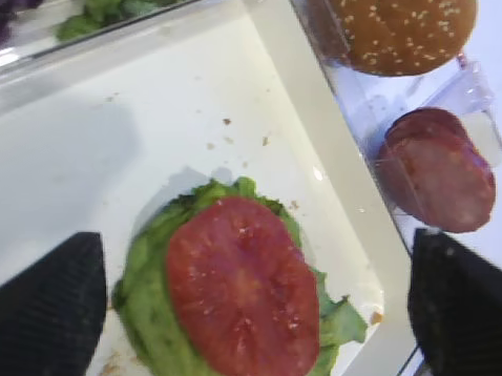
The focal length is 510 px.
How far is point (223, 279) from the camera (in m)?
0.20
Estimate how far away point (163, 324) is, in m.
0.21
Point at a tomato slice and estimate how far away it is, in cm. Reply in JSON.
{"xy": [241, 282], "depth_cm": 20.7}
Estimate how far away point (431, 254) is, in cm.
10.6
